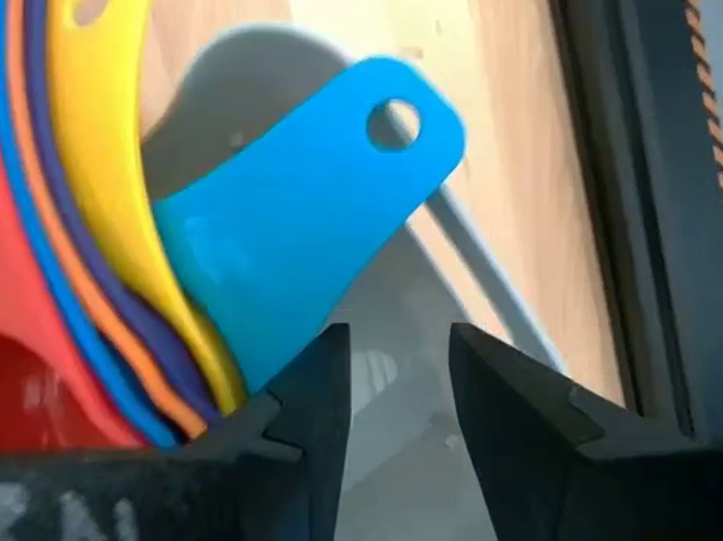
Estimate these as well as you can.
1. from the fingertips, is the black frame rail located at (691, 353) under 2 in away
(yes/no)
no
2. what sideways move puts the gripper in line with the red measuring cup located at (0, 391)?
81 mm left
